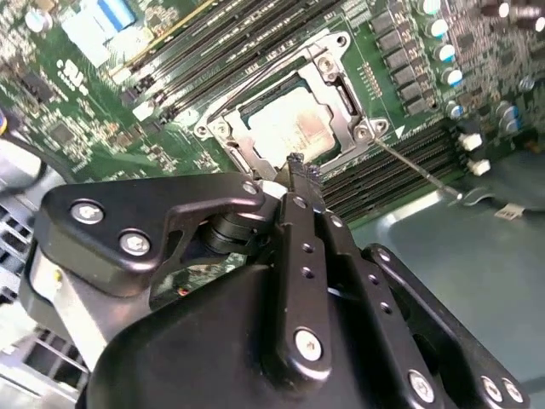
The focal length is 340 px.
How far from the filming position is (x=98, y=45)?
0.175 meters

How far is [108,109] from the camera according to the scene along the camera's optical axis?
0.198 m

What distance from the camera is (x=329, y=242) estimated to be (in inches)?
4.33

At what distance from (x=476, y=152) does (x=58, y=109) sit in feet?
0.812

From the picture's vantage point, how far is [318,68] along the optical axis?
18.3cm

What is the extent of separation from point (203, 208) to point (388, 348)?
57 millimetres

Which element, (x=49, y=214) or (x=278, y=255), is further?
(x=278, y=255)

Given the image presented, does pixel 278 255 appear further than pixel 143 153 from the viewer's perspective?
No

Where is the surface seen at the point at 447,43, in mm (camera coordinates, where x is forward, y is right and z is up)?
(180, 95, 86)

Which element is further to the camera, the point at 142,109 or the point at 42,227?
the point at 142,109

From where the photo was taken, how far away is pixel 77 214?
0.228ft

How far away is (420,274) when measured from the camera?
19.4 centimetres

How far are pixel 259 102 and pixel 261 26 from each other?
39 millimetres

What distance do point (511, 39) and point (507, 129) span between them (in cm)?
5.0

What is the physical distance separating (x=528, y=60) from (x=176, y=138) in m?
0.207

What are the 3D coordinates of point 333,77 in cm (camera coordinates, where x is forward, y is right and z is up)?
(18.7, 3.5, 7.0)

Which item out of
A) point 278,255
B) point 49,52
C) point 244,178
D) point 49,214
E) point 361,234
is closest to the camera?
point 49,214

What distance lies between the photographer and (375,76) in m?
0.190

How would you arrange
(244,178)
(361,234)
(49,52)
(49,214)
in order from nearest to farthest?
(49,214), (244,178), (49,52), (361,234)

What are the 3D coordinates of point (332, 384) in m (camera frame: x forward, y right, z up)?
(0.064, 0.012, -0.035)

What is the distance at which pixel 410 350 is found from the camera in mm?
72

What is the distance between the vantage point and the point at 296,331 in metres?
0.064

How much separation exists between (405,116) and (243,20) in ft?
0.356
